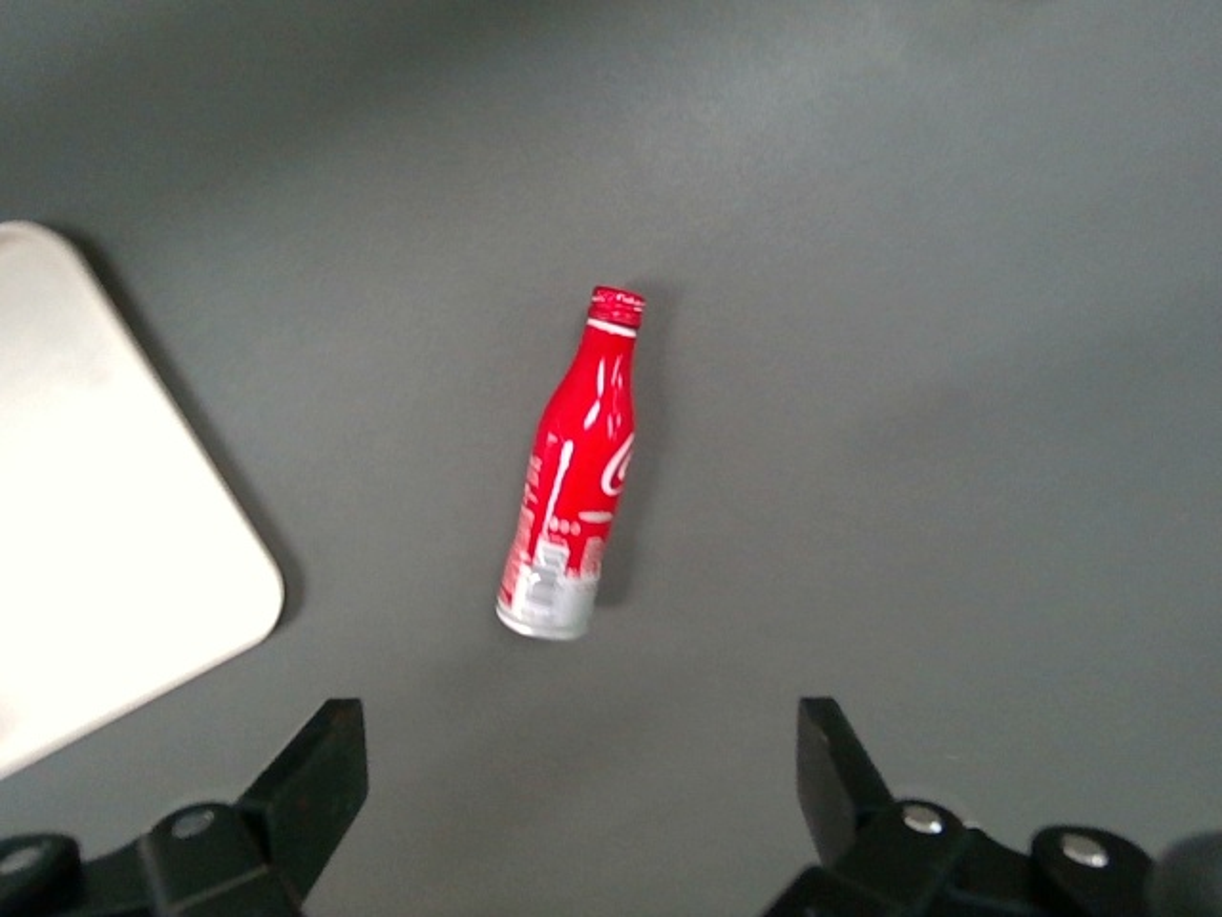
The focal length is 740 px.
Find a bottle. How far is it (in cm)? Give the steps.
Location: (583, 440)
Edge pixels: (535, 637), (622, 290)
Apparent size = √((622 − 535)² + (637 − 290)²) = 358 px
Physical size ≈ 18.9 cm
Distance = focal length × physical size ÷ apparent size = 740 × 18.9 ÷ 358 = 39.1 cm
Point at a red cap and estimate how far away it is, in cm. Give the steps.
Location: (621, 306)
Edge pixels: (590, 300), (642, 312)
Apparent size = √((642 − 590)² + (312 − 300)²) = 53 px
Physical size ≈ 2.7 cm
Distance = focal length × physical size ÷ apparent size = 740 × 2.7 ÷ 53 = 37.7 cm
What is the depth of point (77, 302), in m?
0.411
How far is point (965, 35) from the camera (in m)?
0.385
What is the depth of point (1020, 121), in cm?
39.2
